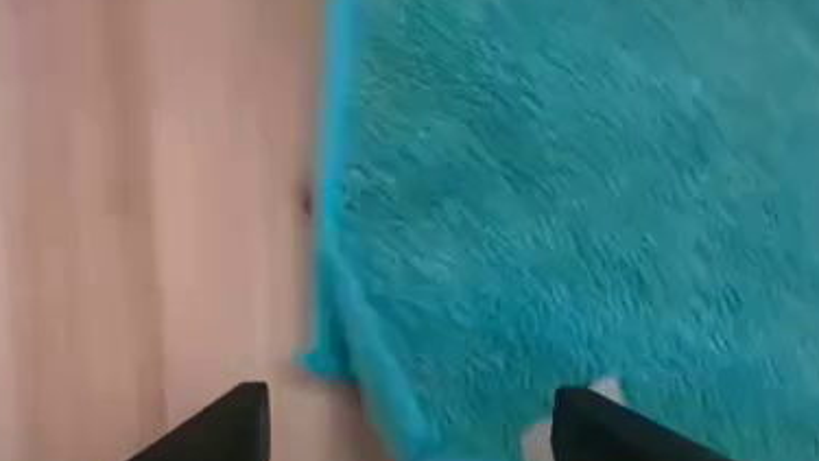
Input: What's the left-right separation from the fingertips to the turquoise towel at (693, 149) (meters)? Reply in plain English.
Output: Seen from the wrist camera, the turquoise towel at (693, 149) is offset from the fingertips by 0.06 m right.
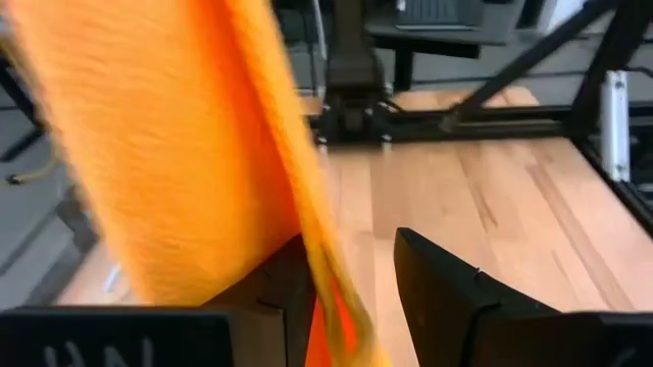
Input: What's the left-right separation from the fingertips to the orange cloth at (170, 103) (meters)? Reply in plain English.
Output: Seen from the wrist camera, the orange cloth at (170, 103) is offset from the fingertips by 0.05 m left.
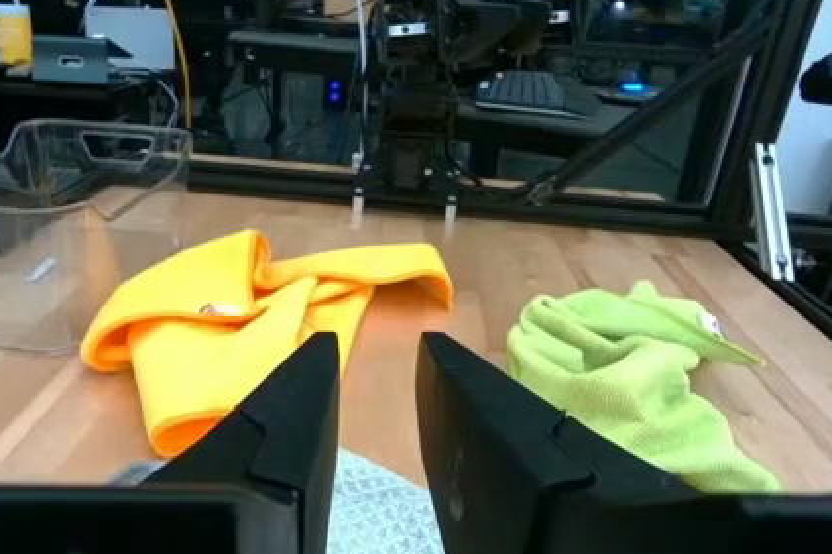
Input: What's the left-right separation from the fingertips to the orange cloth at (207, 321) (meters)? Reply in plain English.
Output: Seen from the wrist camera, the orange cloth at (207, 321) is offset from the fingertips by 0.09 m left.
